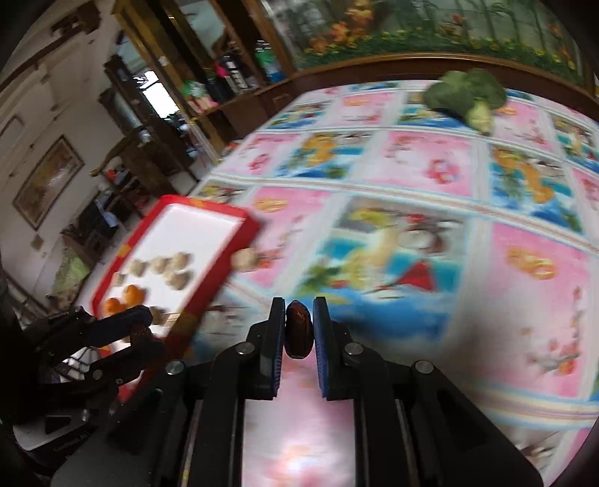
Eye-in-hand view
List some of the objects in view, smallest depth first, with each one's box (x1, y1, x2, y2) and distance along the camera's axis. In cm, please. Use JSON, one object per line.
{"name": "red and white tray", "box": [92, 195, 260, 359], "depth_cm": 28.8}
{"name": "green plastic bottle", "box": [255, 40, 285, 82], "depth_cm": 104.2}

